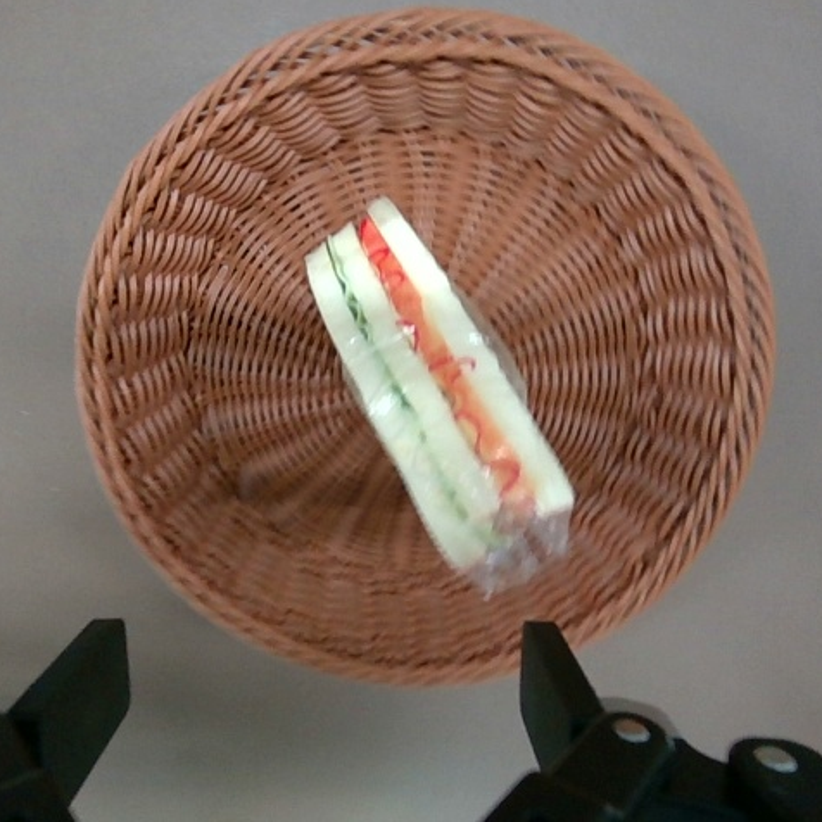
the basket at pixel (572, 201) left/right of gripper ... Right.
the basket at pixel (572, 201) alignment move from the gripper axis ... 3.9 inches to the right, 4.9 inches up.
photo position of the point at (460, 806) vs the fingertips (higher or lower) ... Lower.
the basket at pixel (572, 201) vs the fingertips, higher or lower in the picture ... Higher.
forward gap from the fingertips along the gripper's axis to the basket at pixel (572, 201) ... 6.1 inches.
